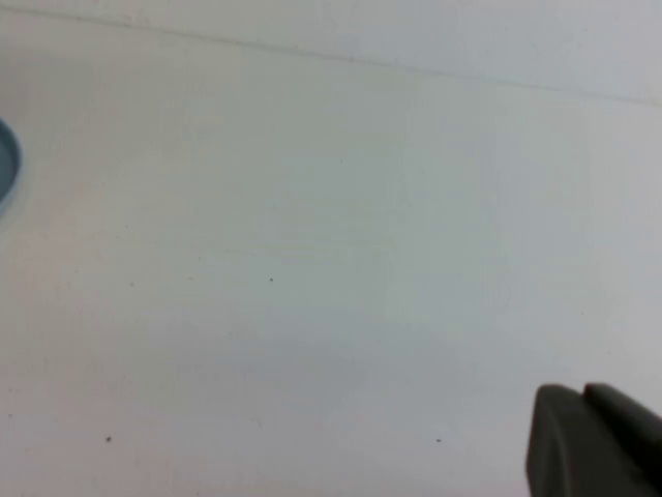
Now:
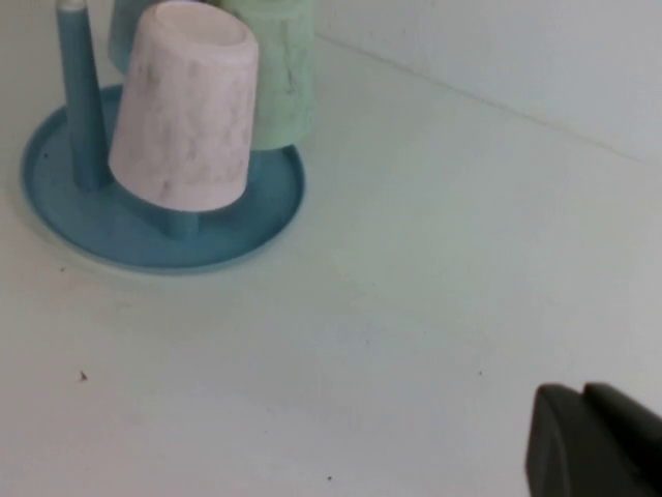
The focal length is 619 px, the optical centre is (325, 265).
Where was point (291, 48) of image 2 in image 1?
out of view
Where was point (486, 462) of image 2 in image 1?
[306, 362]
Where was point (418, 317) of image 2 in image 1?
[195, 244]
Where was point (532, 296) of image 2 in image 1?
[314, 195]
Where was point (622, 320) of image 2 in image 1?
[407, 195]
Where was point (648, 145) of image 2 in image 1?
[387, 42]
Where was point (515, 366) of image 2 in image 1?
[314, 262]
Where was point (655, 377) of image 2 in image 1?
[452, 235]
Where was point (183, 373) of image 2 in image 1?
out of view
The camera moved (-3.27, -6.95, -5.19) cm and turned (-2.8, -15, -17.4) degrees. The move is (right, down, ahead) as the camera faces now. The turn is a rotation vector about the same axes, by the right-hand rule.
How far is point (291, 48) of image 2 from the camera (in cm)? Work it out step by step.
Match in image 1: out of view, so can't triangulate
Depth by eye ≈ 34.9 cm
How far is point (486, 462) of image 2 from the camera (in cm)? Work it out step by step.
Match in image 1: (306, 362)
Lens distortion: small
Without the rotation = (306, 362) rotated by (2.8, 15, 17.4) degrees = (443, 348)
Shift in y = 348 - 462 = -114 px
Pixels from centre = 348 - 265 = 83 px
Depth = (focal length * move down - pixels from centre * move ahead) / shift = (619 * (-6.95) - 83 * (-5.19)) / (-114) = (-4302.05 - (-430.77)) / (-114) = -3871.28 / (-114) = 34.0 cm
